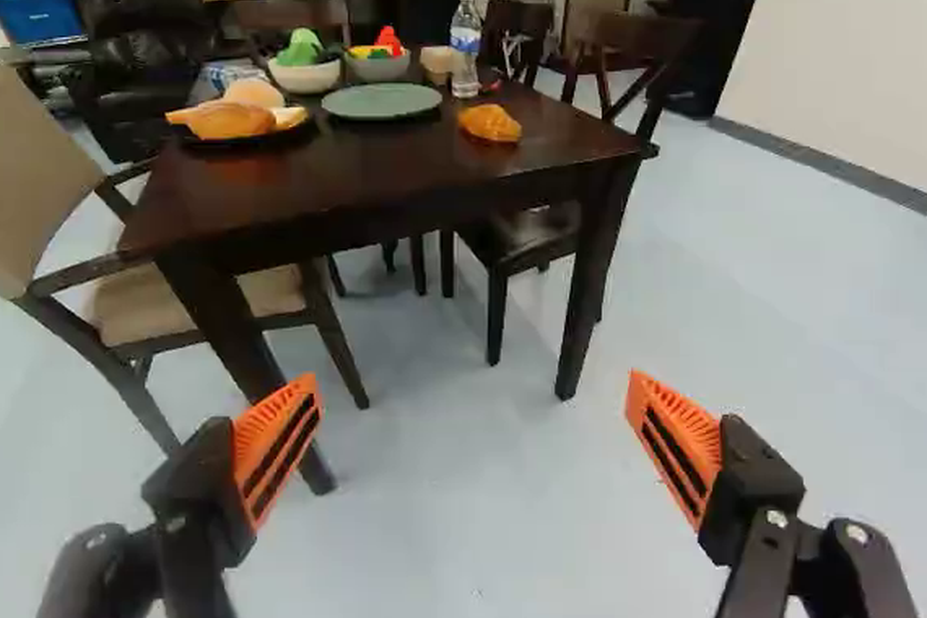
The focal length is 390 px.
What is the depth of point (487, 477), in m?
0.928
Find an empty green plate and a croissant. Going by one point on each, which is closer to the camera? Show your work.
Empty green plate: at (381, 103), depth ≈ 83.5 cm
Croissant: at (490, 122), depth ≈ 66.3 cm
Depths: 66.3 < 83.5
Closer: croissant
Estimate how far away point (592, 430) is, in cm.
102.5
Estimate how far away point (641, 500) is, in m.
0.892
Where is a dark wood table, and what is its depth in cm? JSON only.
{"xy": [402, 192], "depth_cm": 53.6}
